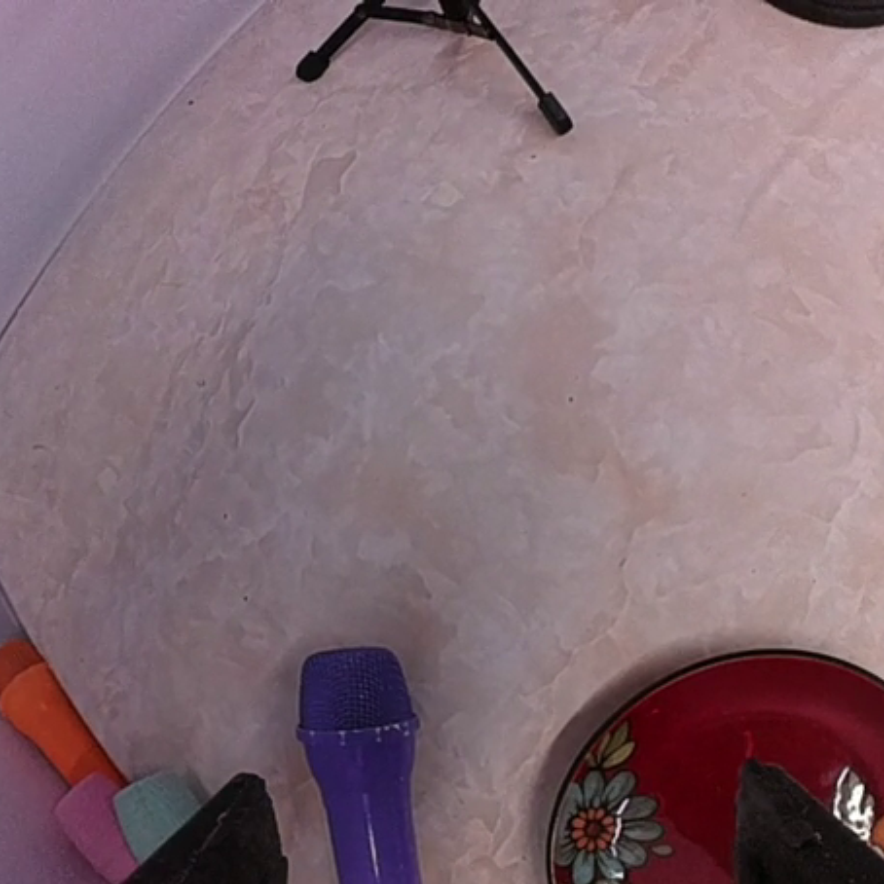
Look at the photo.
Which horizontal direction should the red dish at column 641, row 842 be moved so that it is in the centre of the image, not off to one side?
left
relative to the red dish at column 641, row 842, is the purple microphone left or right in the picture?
left
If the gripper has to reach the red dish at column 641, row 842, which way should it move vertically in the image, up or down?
down
